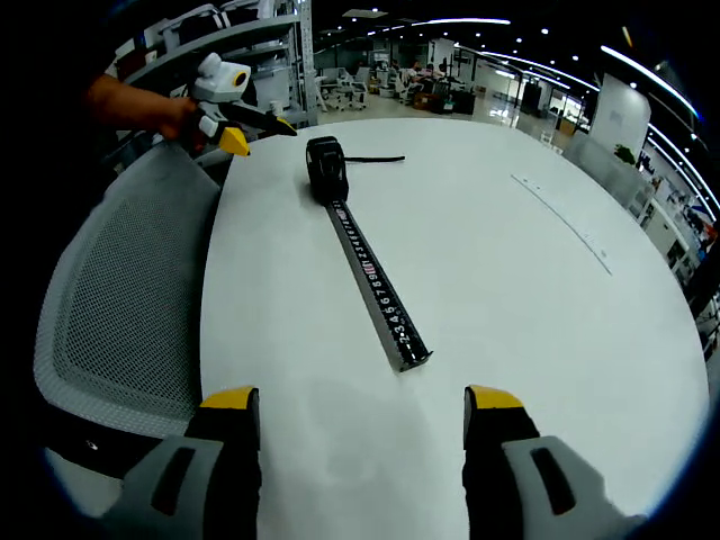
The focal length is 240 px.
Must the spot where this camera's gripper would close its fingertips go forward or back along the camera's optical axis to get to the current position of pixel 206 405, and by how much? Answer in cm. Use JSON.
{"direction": "back", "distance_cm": 5.8}

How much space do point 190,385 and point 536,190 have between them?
64.0 centimetres

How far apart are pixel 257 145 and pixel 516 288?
658 mm

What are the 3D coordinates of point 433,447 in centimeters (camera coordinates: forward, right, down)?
(14.1, 5.2, 12.7)

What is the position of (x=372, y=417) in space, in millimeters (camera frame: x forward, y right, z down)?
(158, 7, 105)

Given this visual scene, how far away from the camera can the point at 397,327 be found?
7.56 inches

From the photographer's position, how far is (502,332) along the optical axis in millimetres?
198

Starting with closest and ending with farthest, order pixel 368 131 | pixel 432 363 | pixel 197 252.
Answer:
pixel 432 363
pixel 197 252
pixel 368 131

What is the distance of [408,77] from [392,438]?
5.440 metres

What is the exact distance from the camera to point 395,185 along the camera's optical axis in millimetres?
354

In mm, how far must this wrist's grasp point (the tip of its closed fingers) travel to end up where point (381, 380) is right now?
56

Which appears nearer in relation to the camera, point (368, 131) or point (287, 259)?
point (287, 259)

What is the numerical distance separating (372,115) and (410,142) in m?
3.713

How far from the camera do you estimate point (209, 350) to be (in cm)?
18.7

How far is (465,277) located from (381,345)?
0.119 meters

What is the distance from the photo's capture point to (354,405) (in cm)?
16.5

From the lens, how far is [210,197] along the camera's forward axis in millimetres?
354

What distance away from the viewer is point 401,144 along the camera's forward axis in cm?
47.5

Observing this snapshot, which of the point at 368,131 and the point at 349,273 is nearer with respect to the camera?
the point at 349,273

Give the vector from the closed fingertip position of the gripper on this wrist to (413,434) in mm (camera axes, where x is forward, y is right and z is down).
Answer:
(23, 33, 56)

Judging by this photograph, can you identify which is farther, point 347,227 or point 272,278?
point 347,227

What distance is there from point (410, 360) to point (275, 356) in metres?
0.113

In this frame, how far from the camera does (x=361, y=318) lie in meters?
0.212

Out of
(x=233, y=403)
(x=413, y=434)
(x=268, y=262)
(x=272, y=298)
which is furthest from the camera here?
(x=268, y=262)

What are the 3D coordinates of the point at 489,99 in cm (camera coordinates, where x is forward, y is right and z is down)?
(362.4, 281.2, -401.2)

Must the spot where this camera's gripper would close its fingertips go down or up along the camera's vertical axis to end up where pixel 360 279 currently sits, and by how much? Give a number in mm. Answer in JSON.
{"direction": "up", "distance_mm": 61}

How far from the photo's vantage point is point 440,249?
26.6 cm
